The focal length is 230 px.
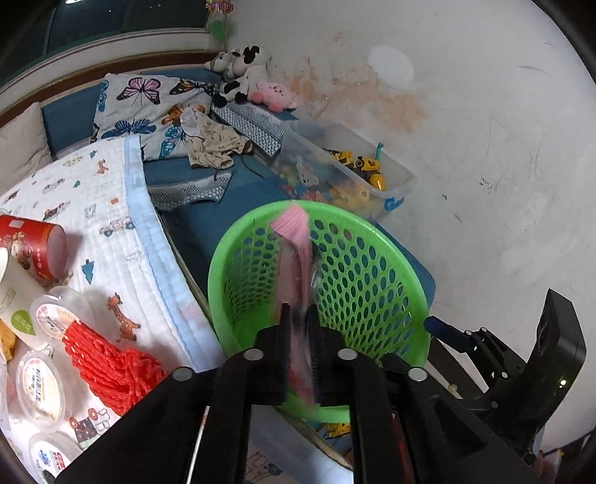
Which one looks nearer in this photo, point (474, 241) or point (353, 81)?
point (474, 241)

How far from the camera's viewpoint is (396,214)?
832 millimetres

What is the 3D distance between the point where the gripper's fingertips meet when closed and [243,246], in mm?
153

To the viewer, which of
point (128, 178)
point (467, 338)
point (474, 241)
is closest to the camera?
point (467, 338)

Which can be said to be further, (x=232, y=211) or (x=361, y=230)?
(x=232, y=211)

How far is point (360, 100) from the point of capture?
0.72 meters

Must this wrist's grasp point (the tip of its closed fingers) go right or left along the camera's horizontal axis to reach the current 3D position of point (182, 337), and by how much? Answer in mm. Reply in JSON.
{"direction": "left", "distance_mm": 96}

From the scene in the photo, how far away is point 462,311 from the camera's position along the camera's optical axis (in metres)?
0.74

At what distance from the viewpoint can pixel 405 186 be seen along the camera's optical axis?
24.31 inches

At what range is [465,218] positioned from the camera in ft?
2.08

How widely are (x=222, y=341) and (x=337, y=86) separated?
984 millimetres

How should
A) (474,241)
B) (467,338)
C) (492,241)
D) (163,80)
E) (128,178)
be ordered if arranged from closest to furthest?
1. (467,338)
2. (128,178)
3. (492,241)
4. (474,241)
5. (163,80)

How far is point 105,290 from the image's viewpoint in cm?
16.2

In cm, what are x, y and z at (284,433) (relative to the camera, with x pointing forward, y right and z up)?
(13.9, -1.0, -14.2)

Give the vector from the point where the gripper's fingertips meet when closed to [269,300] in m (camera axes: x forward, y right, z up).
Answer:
(0.309, -0.055, -0.057)

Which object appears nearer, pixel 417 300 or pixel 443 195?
pixel 417 300

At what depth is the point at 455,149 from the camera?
0.56 metres

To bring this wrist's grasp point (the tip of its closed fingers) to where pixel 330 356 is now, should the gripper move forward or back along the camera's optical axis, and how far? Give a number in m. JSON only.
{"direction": "back", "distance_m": 0.049}

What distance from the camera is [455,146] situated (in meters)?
0.56

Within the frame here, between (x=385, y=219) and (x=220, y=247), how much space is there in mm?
795

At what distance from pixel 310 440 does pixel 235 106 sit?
1.21m

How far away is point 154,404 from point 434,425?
0.08 m

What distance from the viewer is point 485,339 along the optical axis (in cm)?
15.8

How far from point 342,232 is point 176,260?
0.23 m

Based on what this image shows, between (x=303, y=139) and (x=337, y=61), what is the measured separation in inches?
18.77

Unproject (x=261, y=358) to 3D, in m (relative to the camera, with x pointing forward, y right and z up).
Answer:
(0.075, -0.013, -0.038)

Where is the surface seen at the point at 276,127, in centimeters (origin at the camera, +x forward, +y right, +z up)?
(81.9, -8.5, 50.4)
